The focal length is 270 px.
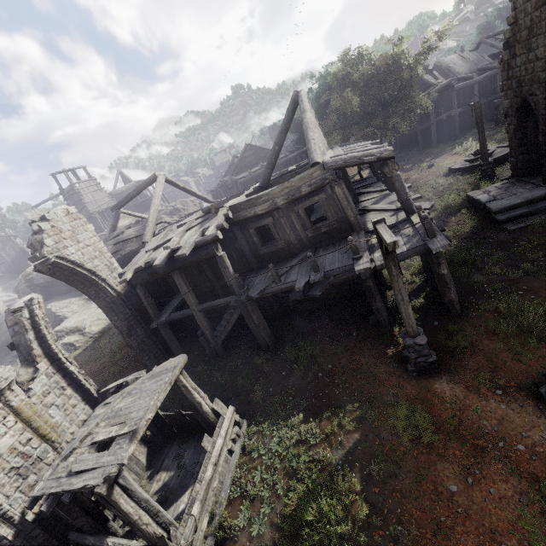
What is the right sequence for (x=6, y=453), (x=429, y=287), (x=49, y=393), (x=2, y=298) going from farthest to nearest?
(x=2, y=298) → (x=429, y=287) → (x=49, y=393) → (x=6, y=453)

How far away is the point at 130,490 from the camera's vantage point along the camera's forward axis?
207 inches

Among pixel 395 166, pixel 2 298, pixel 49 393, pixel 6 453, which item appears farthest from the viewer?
pixel 2 298

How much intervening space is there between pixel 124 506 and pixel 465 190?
867 inches

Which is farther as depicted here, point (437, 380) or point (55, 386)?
point (55, 386)

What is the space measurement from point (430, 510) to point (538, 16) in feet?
53.8

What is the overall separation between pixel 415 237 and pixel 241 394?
8.16m

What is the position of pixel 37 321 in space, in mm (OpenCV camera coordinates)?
(-7358, 1509, 8547)

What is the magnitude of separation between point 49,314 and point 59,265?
726 inches

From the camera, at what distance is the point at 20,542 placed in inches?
249

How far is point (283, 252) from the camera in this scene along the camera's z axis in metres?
12.2

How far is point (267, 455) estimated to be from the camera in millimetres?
7543

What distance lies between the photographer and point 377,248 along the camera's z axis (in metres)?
9.63

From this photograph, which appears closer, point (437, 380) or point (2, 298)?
point (437, 380)

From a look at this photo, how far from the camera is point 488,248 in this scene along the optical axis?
466 inches

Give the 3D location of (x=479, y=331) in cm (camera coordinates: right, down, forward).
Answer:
(623, 177, 825)

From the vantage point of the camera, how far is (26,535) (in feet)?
21.2

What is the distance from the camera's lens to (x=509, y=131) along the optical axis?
14.1m

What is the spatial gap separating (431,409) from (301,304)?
7003 mm

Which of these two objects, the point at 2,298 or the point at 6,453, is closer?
the point at 6,453

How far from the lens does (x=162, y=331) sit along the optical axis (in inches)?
508

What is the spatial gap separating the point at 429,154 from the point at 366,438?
30.7 meters

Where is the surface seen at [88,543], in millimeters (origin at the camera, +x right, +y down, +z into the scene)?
(-4226, 6197, 6246)
